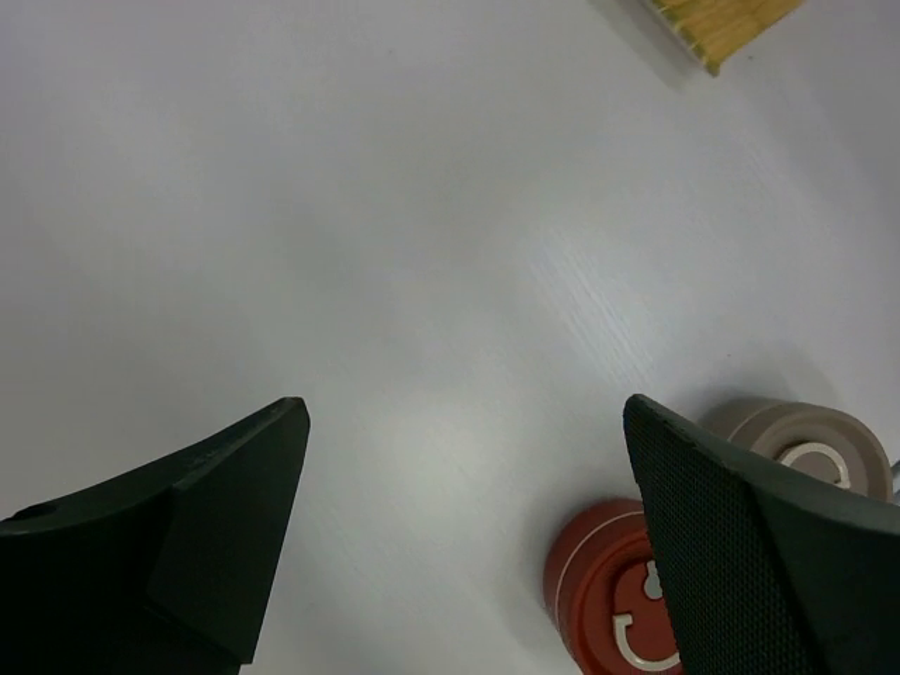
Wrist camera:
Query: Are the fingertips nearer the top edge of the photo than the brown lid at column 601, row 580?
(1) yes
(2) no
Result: 1
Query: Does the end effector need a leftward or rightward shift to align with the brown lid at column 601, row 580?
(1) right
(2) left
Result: 1
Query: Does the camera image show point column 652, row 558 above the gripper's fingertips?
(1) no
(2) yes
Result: 1
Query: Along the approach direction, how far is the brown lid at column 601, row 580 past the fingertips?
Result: 2.1 cm.
